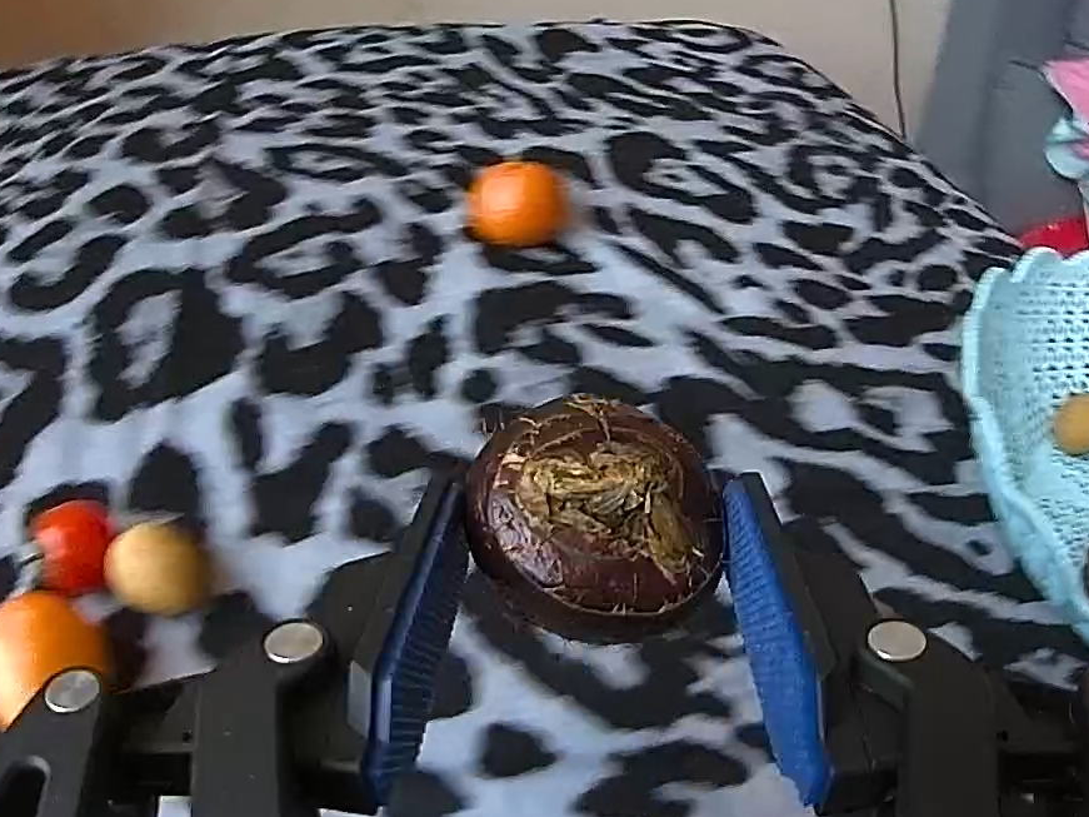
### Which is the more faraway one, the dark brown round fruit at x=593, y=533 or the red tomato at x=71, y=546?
That would be the red tomato.

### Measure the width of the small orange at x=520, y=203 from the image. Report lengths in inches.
Best guess: 1.7 in.

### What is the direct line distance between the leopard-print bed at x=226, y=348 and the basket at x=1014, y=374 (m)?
Just about 0.306 m.

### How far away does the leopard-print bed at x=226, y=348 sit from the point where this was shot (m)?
Depth: 0.260 m.

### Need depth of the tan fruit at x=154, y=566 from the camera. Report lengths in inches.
Roughly 6.9 in from the viewpoint.

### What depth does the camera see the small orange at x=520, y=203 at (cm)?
It's about 31.1 cm away.

